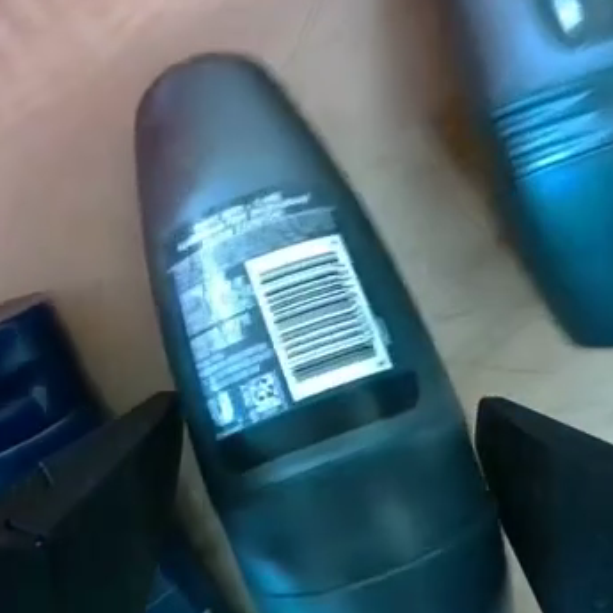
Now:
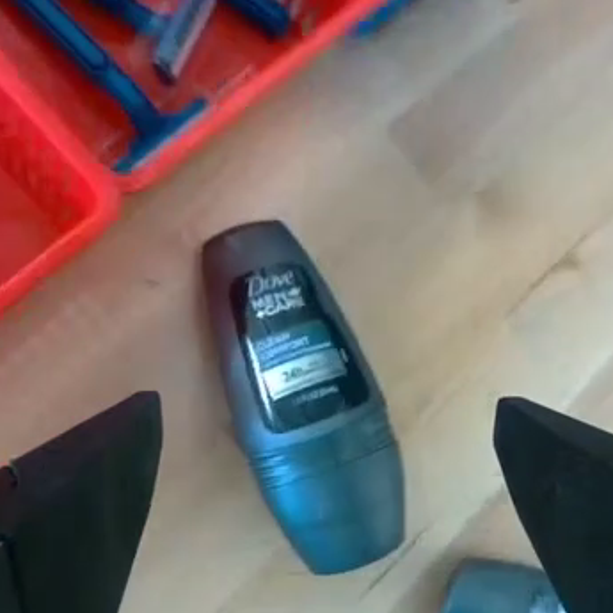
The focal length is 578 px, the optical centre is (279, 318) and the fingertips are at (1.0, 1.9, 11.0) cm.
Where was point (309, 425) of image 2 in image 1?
out of view
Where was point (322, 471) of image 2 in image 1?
out of view
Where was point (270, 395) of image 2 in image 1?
out of view
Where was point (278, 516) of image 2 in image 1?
[523, 238]
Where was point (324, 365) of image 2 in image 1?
out of view
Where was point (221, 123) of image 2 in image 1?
out of view
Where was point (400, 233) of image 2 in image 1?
out of view
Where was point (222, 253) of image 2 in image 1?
out of view
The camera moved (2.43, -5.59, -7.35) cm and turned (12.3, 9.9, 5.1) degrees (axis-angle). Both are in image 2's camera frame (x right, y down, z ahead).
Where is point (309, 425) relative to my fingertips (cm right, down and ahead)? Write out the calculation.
Match in image 1: out of view, so can't triangulate
Depth ~ 16.7 cm
Right of the camera = (x - centre x) * depth / focal length = (309 - 279) * 16.7 / 578 = 0.9 cm
Down from the camera = (y - centre y) * depth / focal length = (425 - 318) * 16.7 / 578 = 3.1 cm
Offset = (right, down, depth) - fingertips = (0.9, 3.1, 16.7) - (1.0, 1.9, 11.0) = (-0.1, 1.2, 5.7) cm
Between the fingers? no
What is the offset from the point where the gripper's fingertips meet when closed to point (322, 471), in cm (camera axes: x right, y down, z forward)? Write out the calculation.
Match in image 1: out of view, so can't triangulate
Depth ~ 16.4 cm
Right of the camera = (x - centre x) * depth / focal length = (322 - 279) * 16.4 / 578 = 1.2 cm
Down from the camera = (y - centre y) * depth / focal length = (471 - 318) * 16.4 / 578 = 4.3 cm
Offset = (right, down, depth) - fingertips = (1.2, 4.3, 16.4) - (1.0, 1.9, 11.0) = (0.2, 2.4, 5.4) cm
Between the fingers? no
